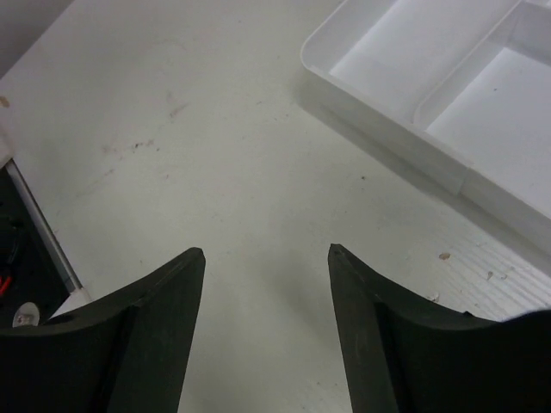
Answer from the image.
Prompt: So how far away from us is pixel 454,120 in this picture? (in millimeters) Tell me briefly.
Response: Depth: 216 mm.

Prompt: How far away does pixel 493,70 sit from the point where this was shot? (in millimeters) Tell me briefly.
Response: Approximately 217 mm.

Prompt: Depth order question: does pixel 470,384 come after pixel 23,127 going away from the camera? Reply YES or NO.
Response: NO.

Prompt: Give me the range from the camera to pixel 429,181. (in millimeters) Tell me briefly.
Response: Roughly 213 mm.

